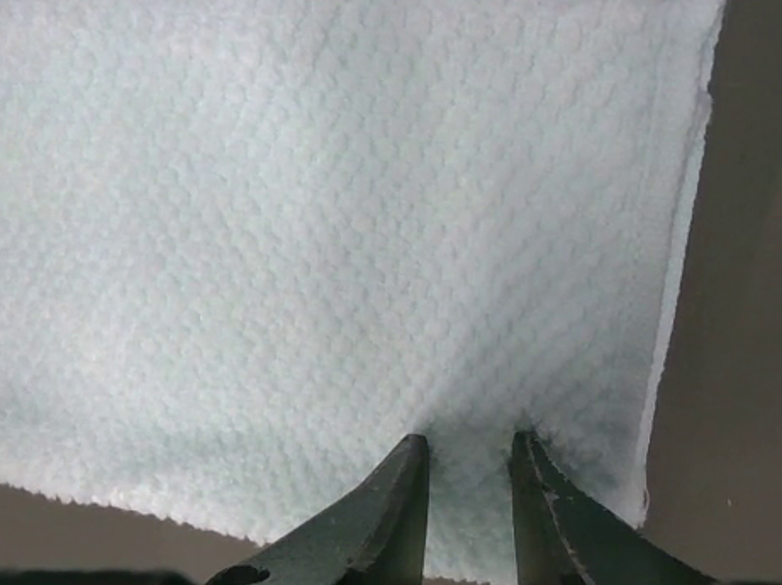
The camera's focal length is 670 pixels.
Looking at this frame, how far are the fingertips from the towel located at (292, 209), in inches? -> 2.6 inches.
